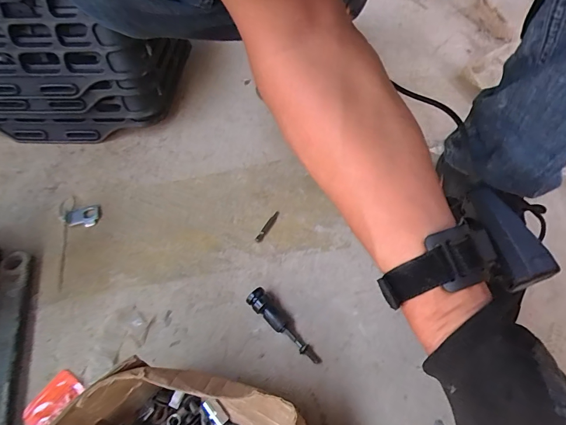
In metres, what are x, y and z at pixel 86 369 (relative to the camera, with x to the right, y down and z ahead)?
(-0.192, 0.153, 0.363)

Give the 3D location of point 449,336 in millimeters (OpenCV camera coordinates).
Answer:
(93, 69, 208)

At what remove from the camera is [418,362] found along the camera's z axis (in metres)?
0.369

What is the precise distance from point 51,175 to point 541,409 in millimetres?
573

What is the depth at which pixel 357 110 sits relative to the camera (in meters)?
0.247

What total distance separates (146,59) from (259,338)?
0.380 m

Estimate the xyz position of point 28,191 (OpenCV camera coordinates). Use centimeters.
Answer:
(-34.3, -2.9, 50.4)

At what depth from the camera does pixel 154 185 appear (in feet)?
1.629

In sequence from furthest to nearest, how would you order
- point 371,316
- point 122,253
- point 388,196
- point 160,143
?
point 160,143
point 122,253
point 371,316
point 388,196

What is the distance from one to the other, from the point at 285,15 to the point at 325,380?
316 mm

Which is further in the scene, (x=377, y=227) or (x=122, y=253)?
(x=122, y=253)

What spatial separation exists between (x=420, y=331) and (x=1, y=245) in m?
0.469

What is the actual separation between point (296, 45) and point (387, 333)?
0.290m

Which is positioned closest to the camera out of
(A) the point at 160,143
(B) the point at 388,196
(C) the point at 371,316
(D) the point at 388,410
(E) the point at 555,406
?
(E) the point at 555,406

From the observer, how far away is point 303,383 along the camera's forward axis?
360mm

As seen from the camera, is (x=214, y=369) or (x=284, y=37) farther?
(x=214, y=369)

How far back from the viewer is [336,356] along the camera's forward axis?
14.68 inches

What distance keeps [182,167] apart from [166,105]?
11.4 cm

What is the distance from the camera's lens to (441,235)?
8.84 inches

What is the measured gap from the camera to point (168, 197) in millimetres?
486

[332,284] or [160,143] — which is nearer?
[332,284]

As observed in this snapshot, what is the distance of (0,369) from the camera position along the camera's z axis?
359 millimetres

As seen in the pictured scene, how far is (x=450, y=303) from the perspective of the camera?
216 millimetres
